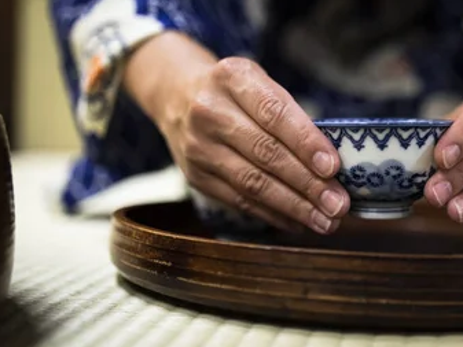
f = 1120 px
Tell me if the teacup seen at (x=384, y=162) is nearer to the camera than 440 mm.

no

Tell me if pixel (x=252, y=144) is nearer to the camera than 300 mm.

no

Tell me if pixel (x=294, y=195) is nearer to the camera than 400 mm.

no

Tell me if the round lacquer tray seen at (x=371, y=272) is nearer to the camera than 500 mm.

no

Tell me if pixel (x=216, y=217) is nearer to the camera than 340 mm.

no

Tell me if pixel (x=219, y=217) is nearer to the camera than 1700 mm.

yes

